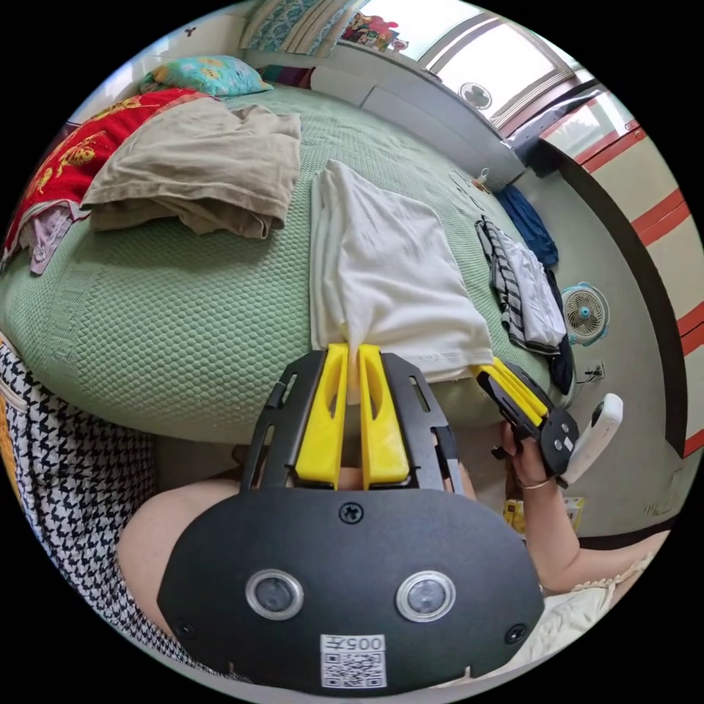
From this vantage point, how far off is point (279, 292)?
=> It's roughly 215 mm from the lens.
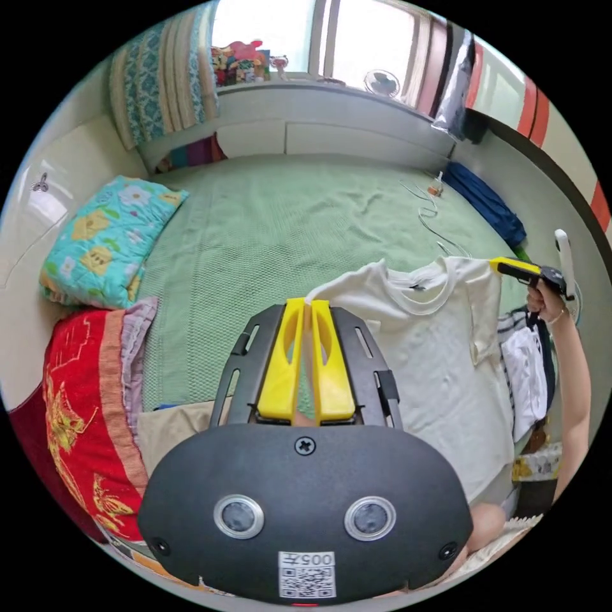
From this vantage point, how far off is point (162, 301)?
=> It's roughly 379 mm from the lens.
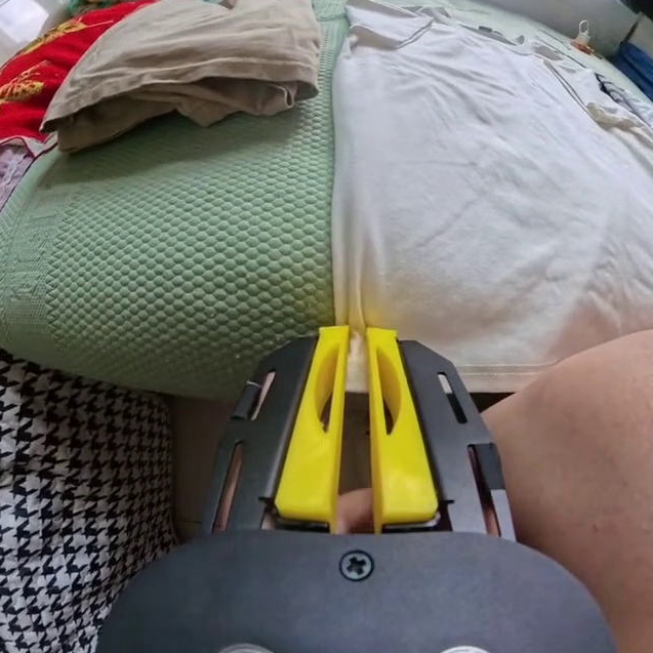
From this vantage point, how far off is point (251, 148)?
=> It's roughly 222 mm from the lens.
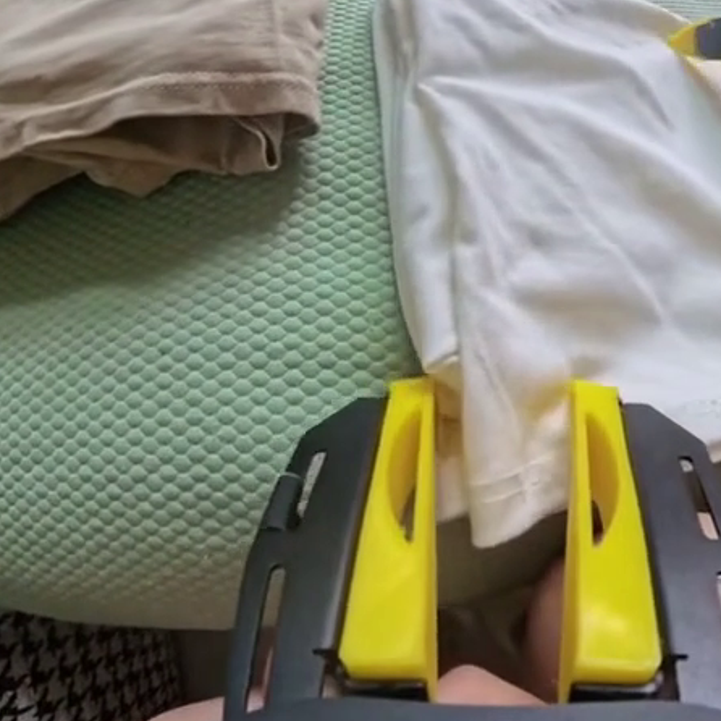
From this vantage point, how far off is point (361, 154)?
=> It's roughly 243 mm from the lens.
